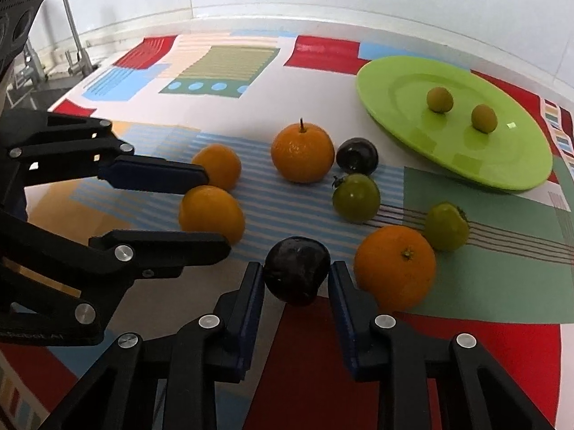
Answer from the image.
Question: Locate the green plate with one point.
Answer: (512, 156)

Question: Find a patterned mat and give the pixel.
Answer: (494, 237)

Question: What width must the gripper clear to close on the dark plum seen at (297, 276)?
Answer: 2.5 cm

